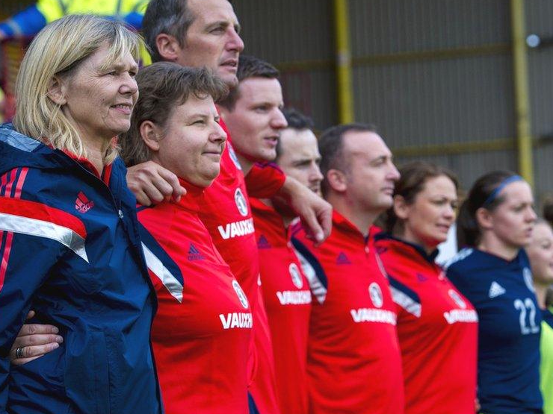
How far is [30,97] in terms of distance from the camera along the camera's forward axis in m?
4.87

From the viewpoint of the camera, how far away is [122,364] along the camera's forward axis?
15.2 feet

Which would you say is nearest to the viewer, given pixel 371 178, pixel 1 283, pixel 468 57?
pixel 1 283

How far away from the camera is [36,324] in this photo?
463 cm

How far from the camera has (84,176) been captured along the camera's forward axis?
479cm

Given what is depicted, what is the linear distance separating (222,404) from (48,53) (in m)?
1.28

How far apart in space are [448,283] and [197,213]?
11.2 feet

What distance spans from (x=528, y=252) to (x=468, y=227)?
404mm

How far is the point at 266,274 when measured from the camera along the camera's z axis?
7.69m

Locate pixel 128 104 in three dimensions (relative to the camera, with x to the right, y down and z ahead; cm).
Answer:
(-37, -26, 507)

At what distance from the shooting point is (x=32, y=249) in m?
4.52

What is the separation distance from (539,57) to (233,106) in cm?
2998

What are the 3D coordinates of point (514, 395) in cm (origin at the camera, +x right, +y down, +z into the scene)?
(112, 89, 950)

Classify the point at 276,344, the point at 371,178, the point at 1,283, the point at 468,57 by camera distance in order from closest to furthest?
the point at 1,283, the point at 276,344, the point at 371,178, the point at 468,57

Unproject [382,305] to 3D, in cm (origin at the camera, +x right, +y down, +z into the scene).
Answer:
(44, 41, 840)

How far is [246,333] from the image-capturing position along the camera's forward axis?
5850 millimetres

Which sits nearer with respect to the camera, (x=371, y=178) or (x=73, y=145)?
(x=73, y=145)

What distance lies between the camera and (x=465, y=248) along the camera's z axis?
10.8 meters

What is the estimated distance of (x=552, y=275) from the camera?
35.5 feet

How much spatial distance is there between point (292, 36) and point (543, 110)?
16.8ft

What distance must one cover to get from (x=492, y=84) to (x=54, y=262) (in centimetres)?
3304

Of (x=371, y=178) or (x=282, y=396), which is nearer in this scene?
(x=282, y=396)

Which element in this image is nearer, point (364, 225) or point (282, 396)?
point (282, 396)
